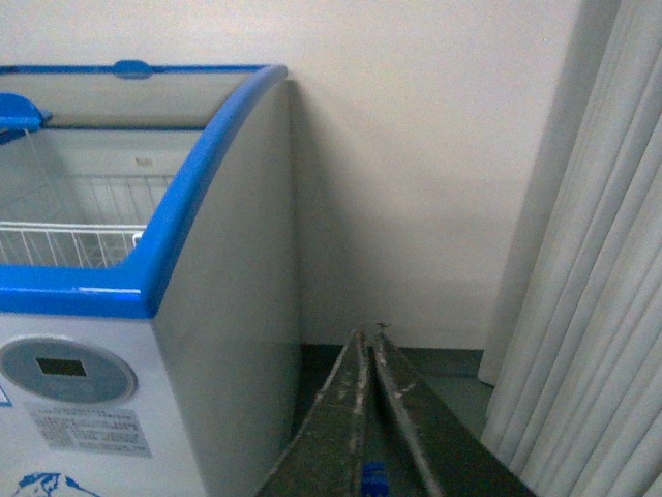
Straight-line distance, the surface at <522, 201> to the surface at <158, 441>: 31.5 inches.
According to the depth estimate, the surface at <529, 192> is 31.2 inches from the camera.
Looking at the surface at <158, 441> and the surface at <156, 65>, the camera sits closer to the surface at <158, 441>.
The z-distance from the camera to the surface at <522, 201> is 34.1 inches.
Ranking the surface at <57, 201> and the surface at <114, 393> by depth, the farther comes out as the surface at <57, 201>.
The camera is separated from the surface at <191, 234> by 13.5 inches.
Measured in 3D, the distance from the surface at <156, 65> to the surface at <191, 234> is 22.6 inches.
